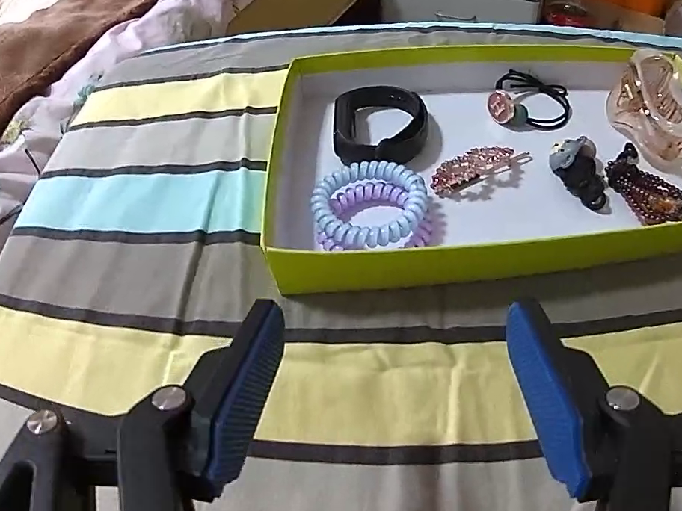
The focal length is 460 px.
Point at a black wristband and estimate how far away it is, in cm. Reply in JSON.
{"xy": [406, 144], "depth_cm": 24.1}
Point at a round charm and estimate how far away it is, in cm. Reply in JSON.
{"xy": [502, 107], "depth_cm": 26.5}
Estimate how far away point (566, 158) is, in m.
0.23
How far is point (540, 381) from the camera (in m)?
0.09
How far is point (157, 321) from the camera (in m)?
0.19
